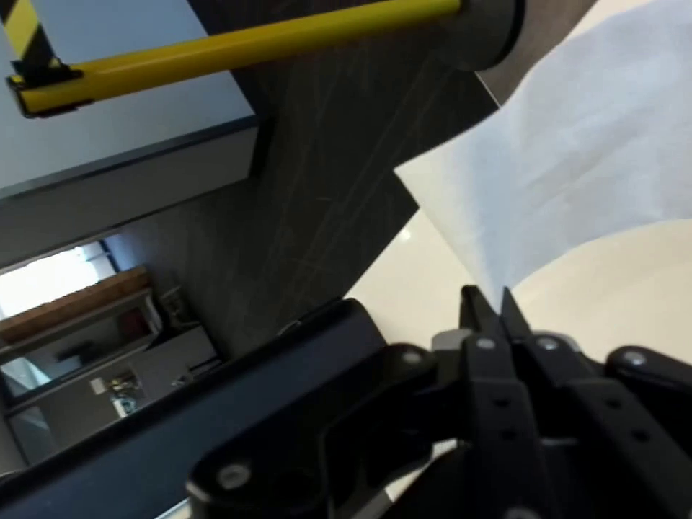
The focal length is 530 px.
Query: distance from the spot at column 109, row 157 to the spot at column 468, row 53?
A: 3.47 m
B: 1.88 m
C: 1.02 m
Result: B
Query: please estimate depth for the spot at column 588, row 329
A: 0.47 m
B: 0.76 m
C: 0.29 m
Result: C
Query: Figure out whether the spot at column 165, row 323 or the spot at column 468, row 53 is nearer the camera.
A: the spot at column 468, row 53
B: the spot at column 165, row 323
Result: A
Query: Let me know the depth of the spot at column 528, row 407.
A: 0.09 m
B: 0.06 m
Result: A
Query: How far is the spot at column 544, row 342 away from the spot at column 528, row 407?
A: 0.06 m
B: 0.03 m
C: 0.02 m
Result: B
